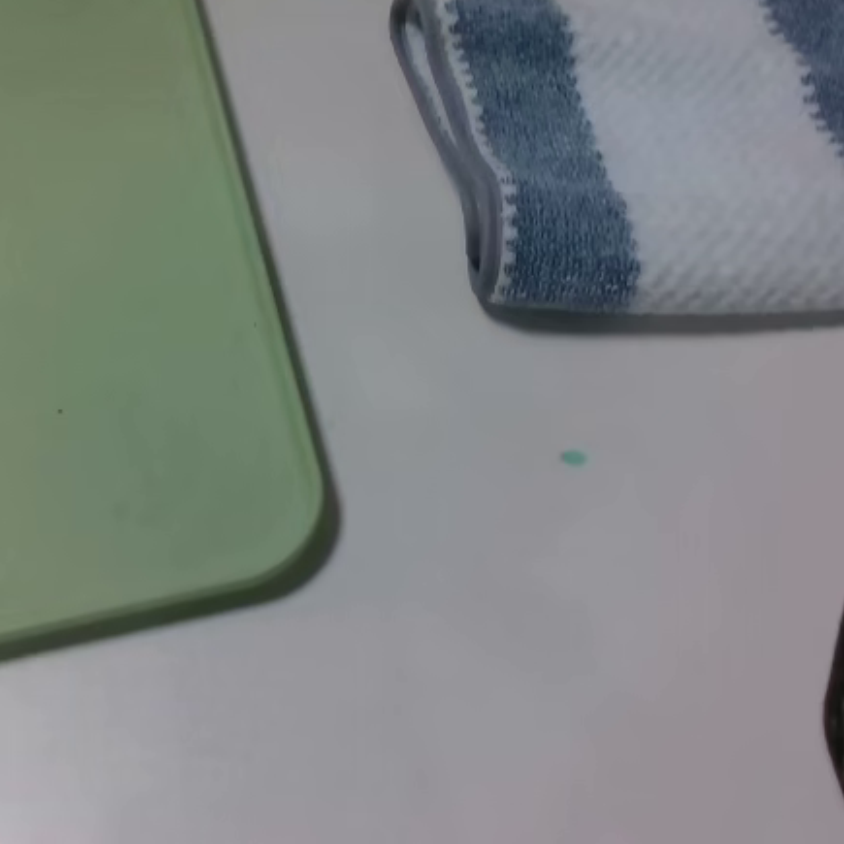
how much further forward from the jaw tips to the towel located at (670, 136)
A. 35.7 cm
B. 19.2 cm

A

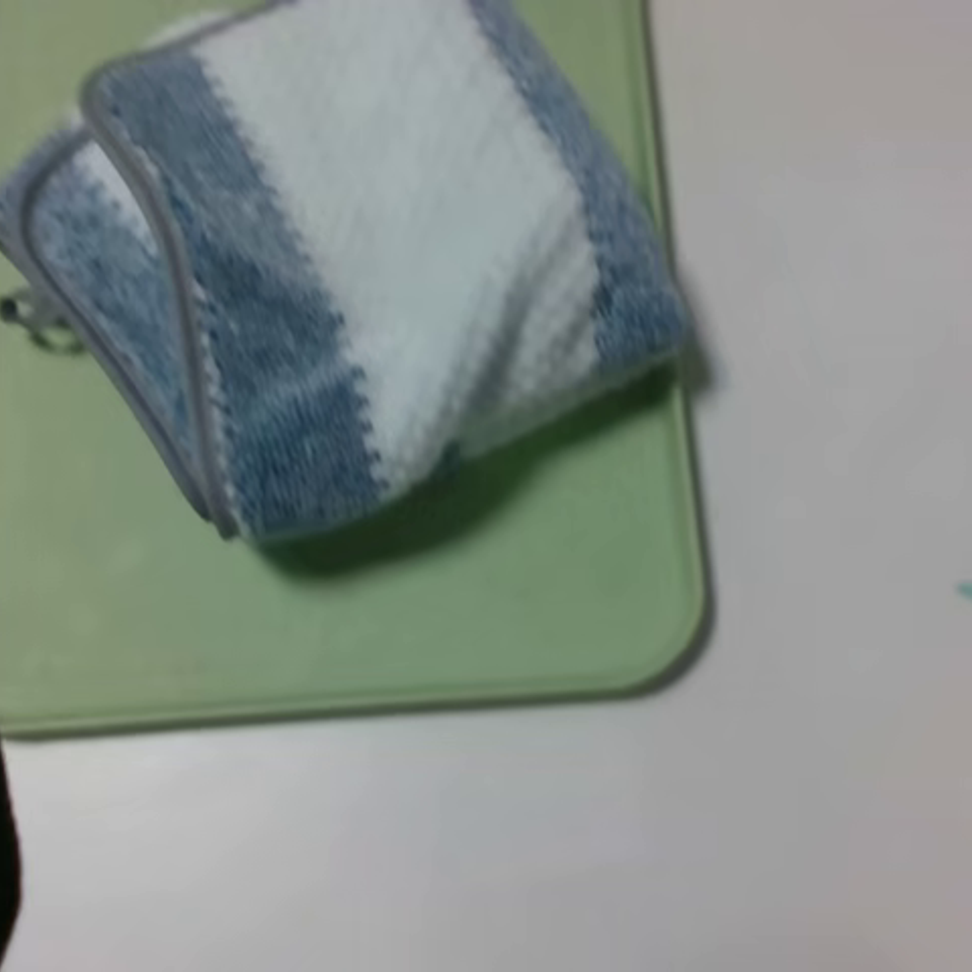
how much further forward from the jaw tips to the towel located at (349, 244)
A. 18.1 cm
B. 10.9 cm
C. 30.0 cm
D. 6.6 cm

C

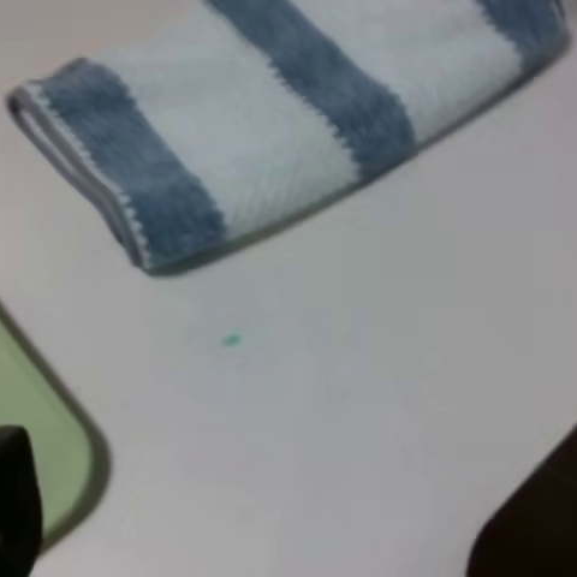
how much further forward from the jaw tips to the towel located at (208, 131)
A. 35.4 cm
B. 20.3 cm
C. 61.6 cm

A

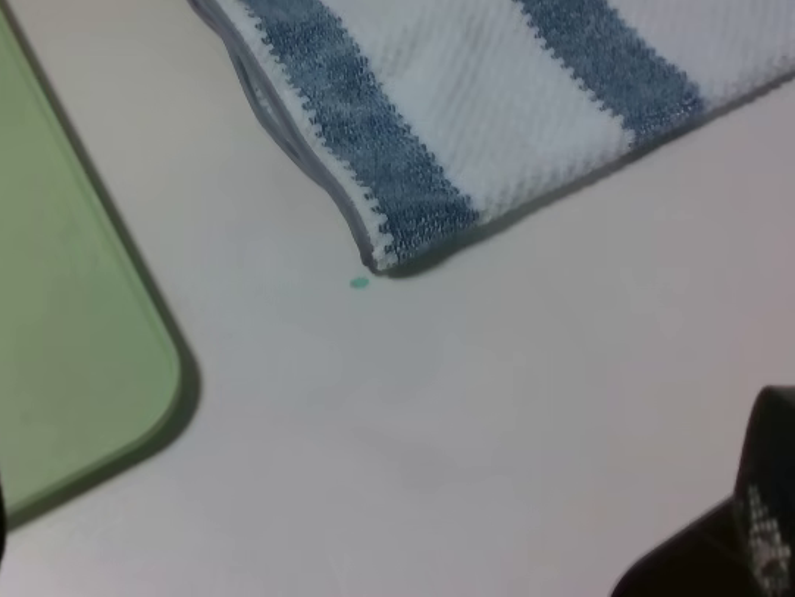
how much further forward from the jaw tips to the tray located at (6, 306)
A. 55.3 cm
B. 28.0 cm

B

